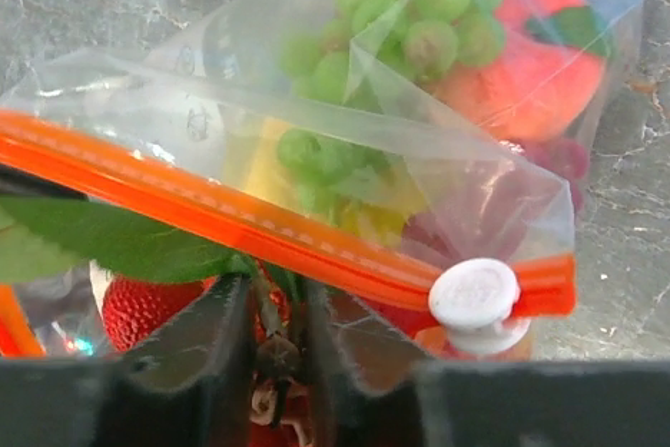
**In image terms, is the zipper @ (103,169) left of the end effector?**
yes

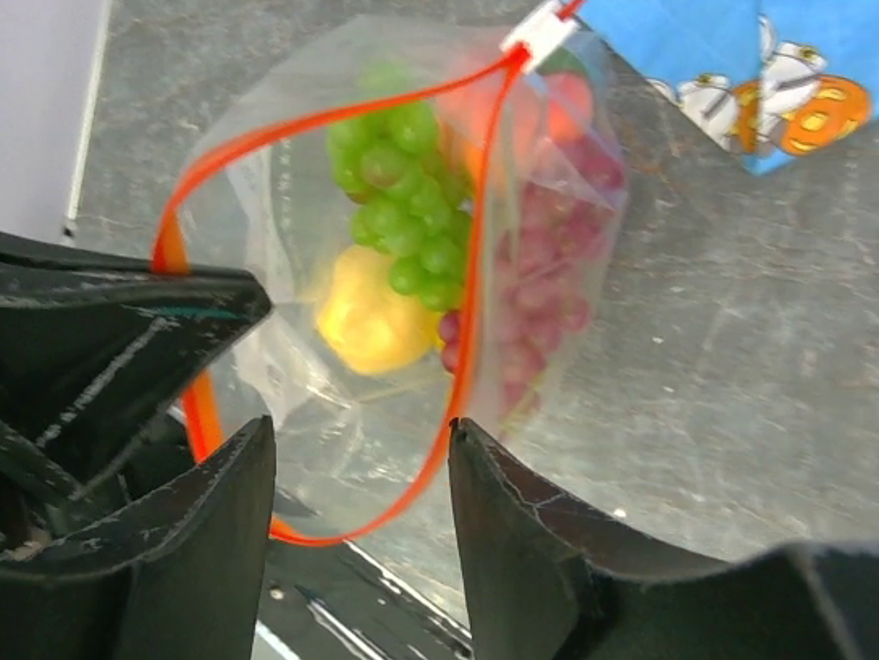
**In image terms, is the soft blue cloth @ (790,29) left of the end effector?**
no

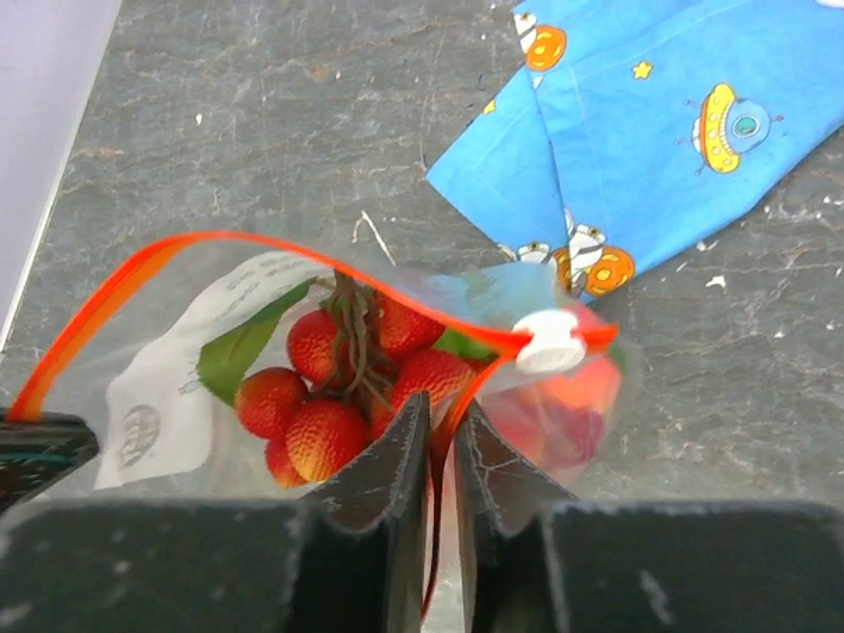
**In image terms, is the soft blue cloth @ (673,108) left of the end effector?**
no

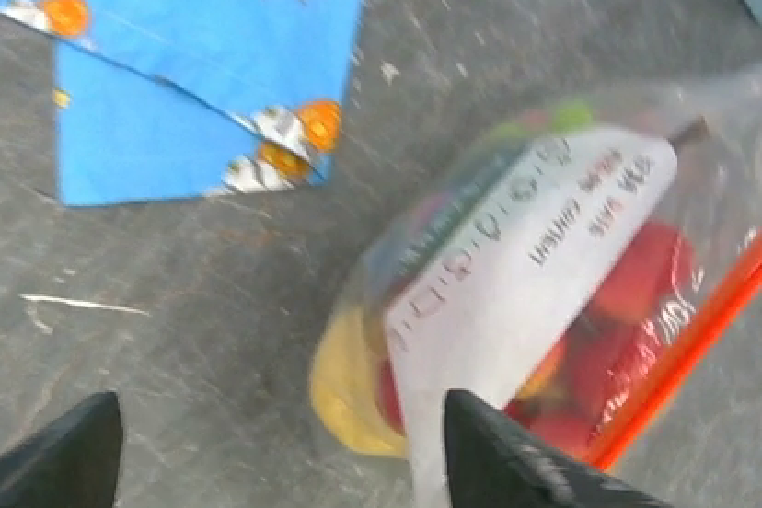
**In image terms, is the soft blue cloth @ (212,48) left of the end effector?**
yes

